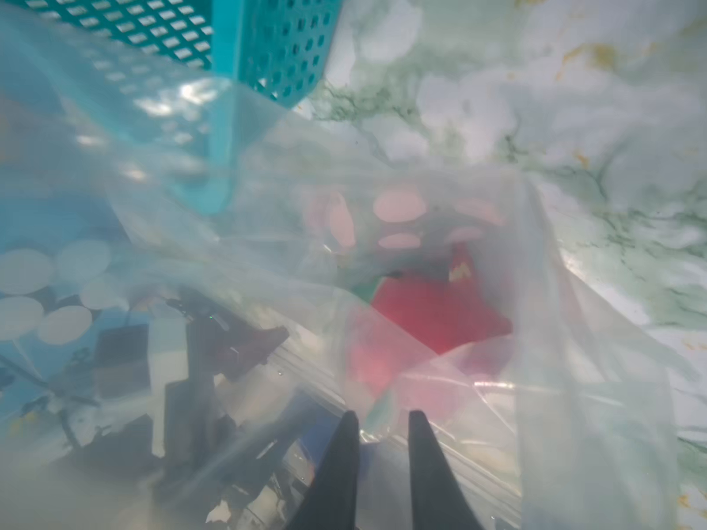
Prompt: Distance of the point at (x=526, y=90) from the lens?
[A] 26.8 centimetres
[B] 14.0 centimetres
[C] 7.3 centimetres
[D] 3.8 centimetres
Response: [B]

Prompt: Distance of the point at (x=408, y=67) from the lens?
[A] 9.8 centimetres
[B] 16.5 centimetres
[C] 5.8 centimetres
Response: [B]

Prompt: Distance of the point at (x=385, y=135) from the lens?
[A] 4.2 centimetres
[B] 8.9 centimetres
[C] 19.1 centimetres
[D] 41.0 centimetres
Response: [C]

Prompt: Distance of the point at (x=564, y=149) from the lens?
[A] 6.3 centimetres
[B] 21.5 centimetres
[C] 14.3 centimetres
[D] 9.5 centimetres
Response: [C]

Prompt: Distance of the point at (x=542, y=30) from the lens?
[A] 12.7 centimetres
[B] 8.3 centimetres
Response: [A]

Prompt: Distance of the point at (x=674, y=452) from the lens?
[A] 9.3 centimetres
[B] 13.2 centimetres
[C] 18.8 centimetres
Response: [C]

